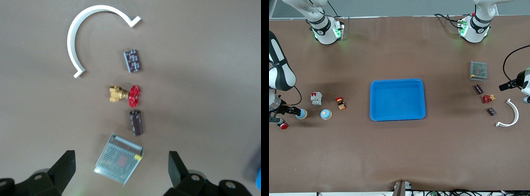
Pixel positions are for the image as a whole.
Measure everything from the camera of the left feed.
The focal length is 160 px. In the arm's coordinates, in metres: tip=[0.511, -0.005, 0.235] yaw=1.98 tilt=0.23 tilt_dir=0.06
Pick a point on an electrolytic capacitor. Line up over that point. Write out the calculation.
Electrolytic capacitor: at (136, 122)
Spot straight below the gripper: (134, 100)
Gap right in the picture ≈ 0.004 m
Gap up in the picture ≈ -0.065 m
Picture right, in the arm's axes = (cos(yaw), sin(yaw)) = (cos(1.98), sin(1.98)) = (-0.398, 0.917)
Picture up, in the arm's axes = (-sin(yaw), cos(yaw)) = (-0.917, -0.398)
Move = gap right × picture right + gap up × picture up = 0.004 × (-0.398, 0.917) + (-0.065) × (-0.917, -0.398) = (0.058, 0.030) m
Target = tip + move = (0.511, -0.005) + (0.058, 0.030) = (0.569, 0.025) m
Distance to move = √(0.058² + 0.030²) = 0.065 m
Lined up before moving (within 0.02 m)? 0.065 ≥ 0.02, so no
